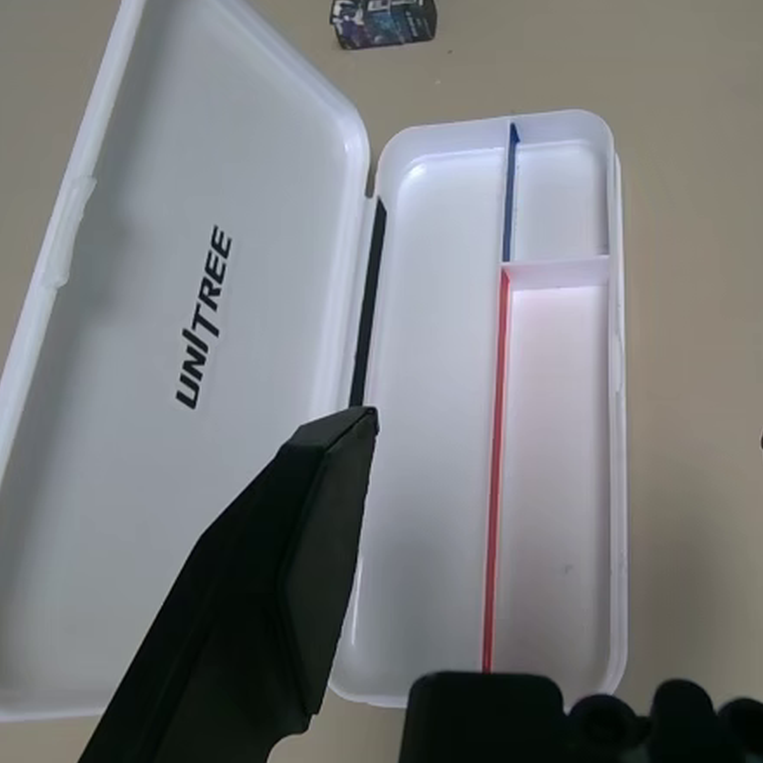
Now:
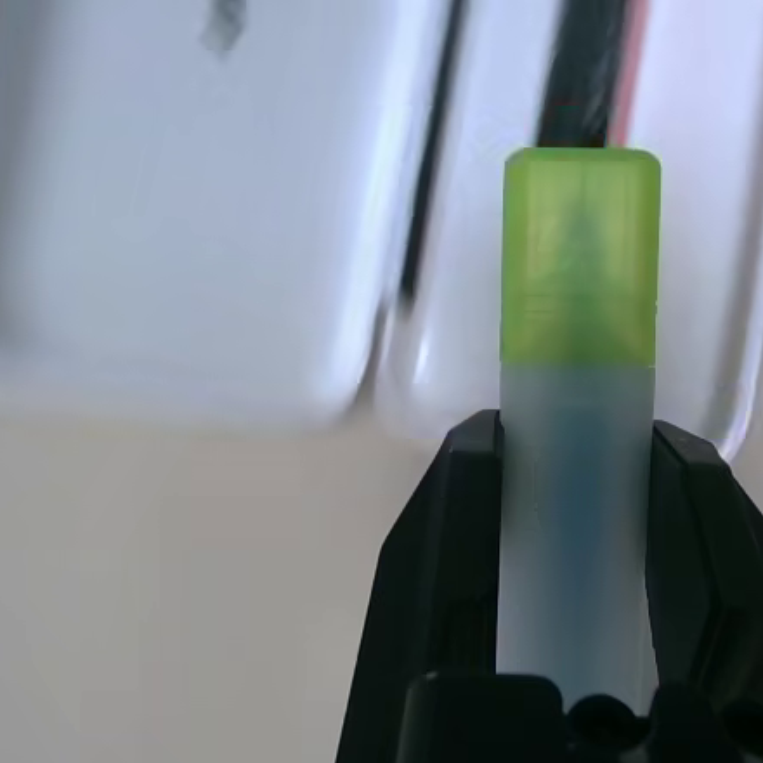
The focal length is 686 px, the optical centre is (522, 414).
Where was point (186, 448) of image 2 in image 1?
hidden
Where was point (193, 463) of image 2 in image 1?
hidden
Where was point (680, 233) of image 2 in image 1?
[562, 497]
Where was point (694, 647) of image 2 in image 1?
on the gripper
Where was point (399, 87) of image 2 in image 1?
[334, 401]
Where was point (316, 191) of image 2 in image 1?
hidden
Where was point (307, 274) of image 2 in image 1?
hidden
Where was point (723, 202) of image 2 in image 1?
[591, 471]
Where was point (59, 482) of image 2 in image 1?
out of view
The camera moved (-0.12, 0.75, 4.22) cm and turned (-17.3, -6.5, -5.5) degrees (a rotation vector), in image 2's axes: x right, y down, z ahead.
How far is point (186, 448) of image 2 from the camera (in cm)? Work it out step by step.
In image 1: hidden, so can't triangulate
Depth by eye ≈ 19.1 cm
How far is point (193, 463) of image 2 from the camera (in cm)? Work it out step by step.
In image 1: hidden, so can't triangulate
Depth by eye ≈ 19.1 cm
